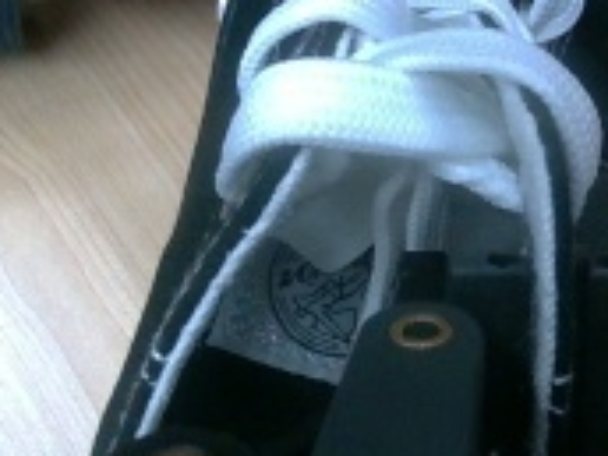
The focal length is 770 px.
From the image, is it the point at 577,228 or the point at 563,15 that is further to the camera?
the point at 563,15

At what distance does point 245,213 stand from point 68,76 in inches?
10.26

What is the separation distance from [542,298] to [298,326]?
4.4 centimetres

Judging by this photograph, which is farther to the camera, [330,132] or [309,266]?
[309,266]

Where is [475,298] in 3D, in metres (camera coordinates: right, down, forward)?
(0.019, 0.008, 0.082)

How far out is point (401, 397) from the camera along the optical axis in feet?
0.212

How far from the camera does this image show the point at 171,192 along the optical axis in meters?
0.312

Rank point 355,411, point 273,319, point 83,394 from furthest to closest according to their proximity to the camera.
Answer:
1. point 83,394
2. point 273,319
3. point 355,411

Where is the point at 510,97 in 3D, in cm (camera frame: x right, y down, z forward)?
(2.4, -1.5, 8.6)

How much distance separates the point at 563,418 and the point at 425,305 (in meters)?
0.020

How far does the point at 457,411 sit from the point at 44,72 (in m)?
0.306

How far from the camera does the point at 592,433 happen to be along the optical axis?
3.15 inches

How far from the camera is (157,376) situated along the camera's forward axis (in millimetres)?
96

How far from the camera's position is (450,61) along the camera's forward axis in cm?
8.7

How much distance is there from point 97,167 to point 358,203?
0.743 ft

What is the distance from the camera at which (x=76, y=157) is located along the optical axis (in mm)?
320

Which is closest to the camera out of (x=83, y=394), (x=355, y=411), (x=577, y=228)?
(x=355, y=411)

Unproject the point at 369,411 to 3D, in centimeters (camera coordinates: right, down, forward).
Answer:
(0.6, 1.5, 6.4)

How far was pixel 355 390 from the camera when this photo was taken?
6.6cm

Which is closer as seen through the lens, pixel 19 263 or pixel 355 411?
pixel 355 411

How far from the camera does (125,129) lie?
32.3 centimetres

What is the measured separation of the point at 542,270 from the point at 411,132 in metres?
0.022

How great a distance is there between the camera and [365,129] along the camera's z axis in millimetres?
88
